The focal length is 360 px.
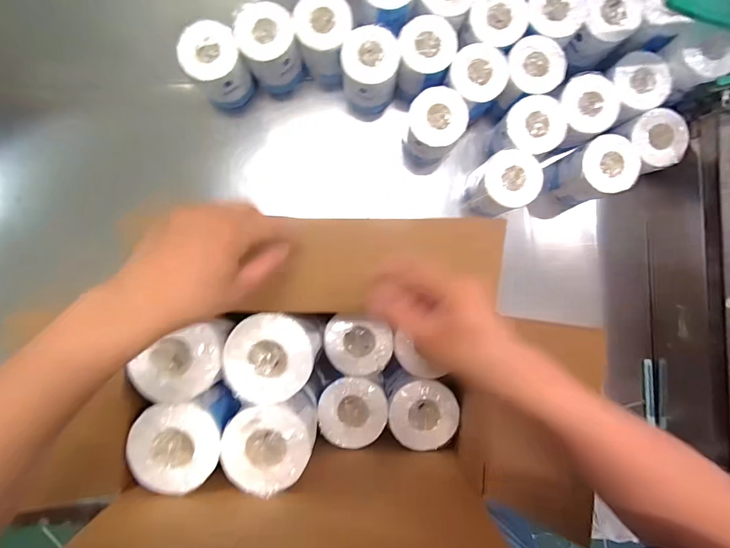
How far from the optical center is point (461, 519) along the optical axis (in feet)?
1.25

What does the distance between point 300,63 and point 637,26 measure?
0.59 meters

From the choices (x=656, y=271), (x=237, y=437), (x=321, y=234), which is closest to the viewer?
(x=321, y=234)

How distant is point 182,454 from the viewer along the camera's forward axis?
15.27 inches

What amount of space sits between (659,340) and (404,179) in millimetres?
618

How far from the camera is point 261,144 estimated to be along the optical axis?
2.551 feet

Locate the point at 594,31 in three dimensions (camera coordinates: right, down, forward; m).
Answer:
(0.389, -0.412, 0.627)

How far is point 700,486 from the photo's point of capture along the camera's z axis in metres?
0.25

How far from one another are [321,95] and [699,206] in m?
0.72

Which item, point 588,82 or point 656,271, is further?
point 656,271

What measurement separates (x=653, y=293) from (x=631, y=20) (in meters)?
0.50

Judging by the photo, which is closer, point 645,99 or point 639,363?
point 645,99

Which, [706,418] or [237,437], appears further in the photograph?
[706,418]

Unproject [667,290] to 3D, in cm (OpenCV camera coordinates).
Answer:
(56.5, 3.1, 68.6)

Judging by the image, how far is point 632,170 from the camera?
24.62 inches

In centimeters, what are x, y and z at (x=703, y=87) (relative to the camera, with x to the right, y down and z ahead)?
(57.9, -31.9, 63.2)

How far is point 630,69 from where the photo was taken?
2.065 feet

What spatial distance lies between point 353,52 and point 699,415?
87.1 centimetres

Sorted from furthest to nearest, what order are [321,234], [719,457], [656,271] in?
[656,271]
[719,457]
[321,234]

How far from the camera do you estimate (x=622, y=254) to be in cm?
78.3

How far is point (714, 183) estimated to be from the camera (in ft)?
1.97

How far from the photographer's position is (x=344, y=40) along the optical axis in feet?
1.99

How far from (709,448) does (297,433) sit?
0.72 meters
